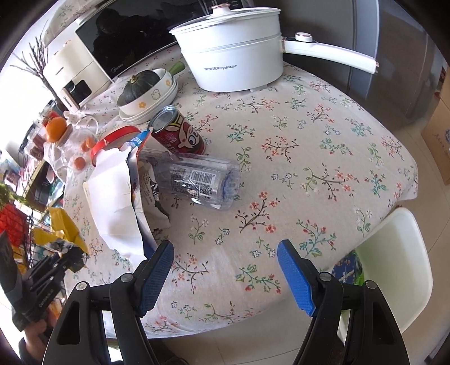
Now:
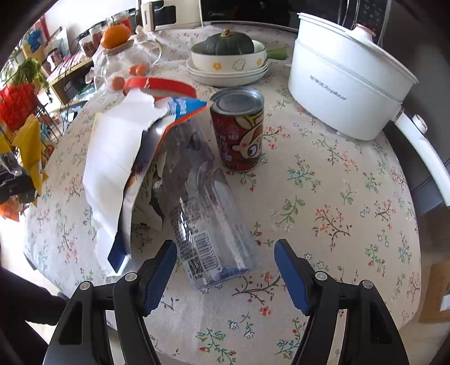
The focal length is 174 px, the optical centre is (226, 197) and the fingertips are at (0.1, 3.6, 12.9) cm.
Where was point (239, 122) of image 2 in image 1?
[169, 130]
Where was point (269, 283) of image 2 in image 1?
[259, 208]
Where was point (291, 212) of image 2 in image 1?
[245, 158]
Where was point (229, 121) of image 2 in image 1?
[164, 133]
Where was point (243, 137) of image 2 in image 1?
[179, 136]
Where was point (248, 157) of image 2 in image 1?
[192, 146]
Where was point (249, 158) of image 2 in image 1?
[194, 145]
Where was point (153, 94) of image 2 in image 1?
[114, 147]
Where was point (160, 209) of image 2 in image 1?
[163, 209]
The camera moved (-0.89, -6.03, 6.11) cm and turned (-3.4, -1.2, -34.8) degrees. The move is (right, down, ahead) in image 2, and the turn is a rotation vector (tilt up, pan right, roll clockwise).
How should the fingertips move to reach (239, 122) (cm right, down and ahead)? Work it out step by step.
In image 1: (169, 130)
Lens distortion: too large to triangulate
Depth: about 13.8 cm
Right of the camera: about 1.1 cm
Down from the camera: about -6.4 cm
From the fingertips = (right, down, depth) - fingertips = (1.1, -6.4, 13.8) - (0.1, 3.6, 12.9) = (1.0, -10.0, 0.9) cm
Between the fingers? no
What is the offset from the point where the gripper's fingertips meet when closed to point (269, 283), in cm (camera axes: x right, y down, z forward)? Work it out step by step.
In image 1: (259, 208)
Lens distortion: too large to triangulate
Depth: about 15.3 cm
Right of the camera: about 4.3 cm
Down from the camera: about 8.5 cm
From the fingertips = (right, down, depth) - fingertips = (4.3, 8.5, 15.3) - (0.1, 3.6, 12.9) = (4.2, 4.9, 2.4) cm
Between the fingers? no
